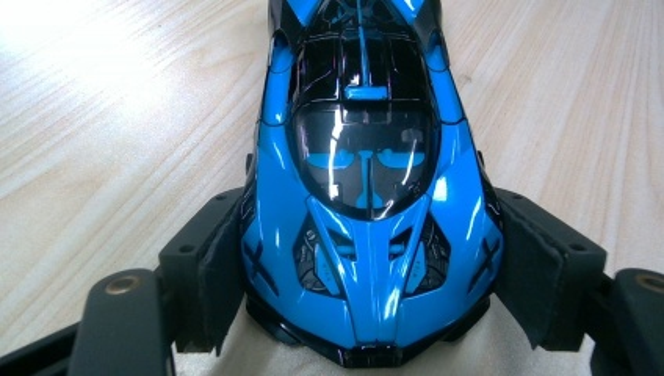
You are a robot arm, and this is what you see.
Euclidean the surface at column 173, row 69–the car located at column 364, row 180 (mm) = 108
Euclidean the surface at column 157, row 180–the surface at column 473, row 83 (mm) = 131
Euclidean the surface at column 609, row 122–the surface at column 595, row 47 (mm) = 47
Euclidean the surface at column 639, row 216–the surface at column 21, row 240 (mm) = 202
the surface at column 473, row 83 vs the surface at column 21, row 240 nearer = surface at column 21, row 240
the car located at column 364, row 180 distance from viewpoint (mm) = 91
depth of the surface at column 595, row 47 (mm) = 158
